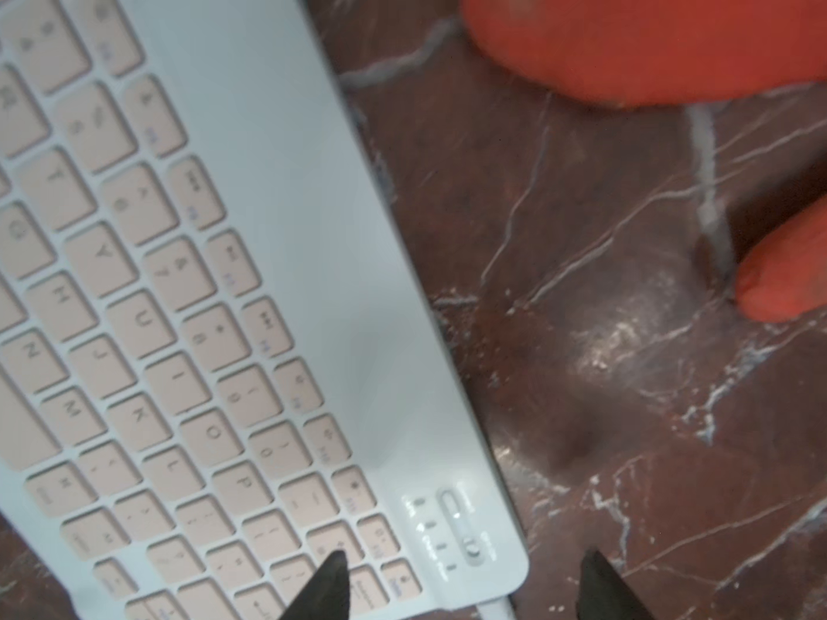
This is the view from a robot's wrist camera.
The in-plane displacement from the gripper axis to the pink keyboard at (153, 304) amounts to 3.2 inches to the left and 2.0 inches up.
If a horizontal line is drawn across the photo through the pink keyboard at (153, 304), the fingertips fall below it.
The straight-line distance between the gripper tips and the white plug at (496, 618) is 2.0 inches.
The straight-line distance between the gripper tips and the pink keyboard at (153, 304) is 4.0 inches.
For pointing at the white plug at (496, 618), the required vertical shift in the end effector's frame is down.
